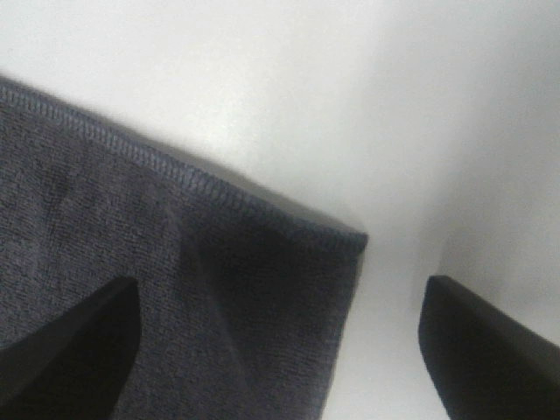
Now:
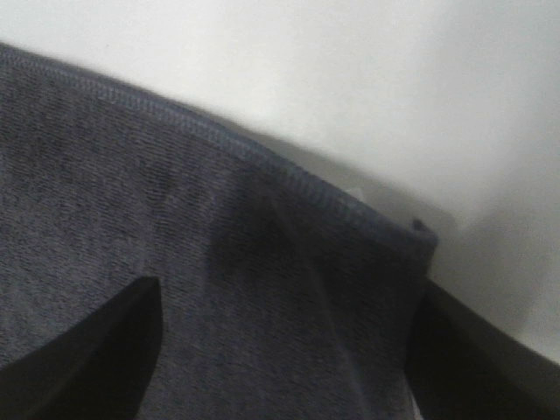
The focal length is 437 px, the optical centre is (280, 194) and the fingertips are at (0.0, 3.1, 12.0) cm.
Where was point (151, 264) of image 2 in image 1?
[44, 267]
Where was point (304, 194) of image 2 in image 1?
[202, 194]
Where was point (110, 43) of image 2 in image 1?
[14, 47]
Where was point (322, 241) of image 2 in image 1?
[216, 237]
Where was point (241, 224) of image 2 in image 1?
[134, 227]
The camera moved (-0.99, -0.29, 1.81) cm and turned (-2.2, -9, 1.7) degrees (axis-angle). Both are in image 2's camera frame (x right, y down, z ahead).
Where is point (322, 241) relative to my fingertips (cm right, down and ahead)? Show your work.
Match in image 1: (216, 237)
Lens distortion: small
Without the rotation = (216, 237) rotated by (2.2, 9, -1.7) degrees = (286, 221)
Disparity in x = 286 − 322 = -36 px
Pixels from centre = 286 − 280 = 6 px
Depth = (focal length × move right − pixels from centre × move ahead) / disparity = (437 × (-0.99) − 6 × 1.81) / (-36) = (-432.63 − 10.86) / (-36) = -443.49 / (-36) = 12.3 cm
Right of the camera = (x − centre x) × depth / focal length = (322 − 280) × 12.3 / 437 = 1.2 cm
Down from the camera = (y − centre y) × depth / focal length = (241 − 194) × 12.3 / 437 = 1.3 cm
Offset = (right, down, depth) − fingertips = (1.2, 1.3, 12.3) − (0.0, 3.1, 12.0) = (1.2, -1.8, 0.3) cm
Between the fingers? maybe
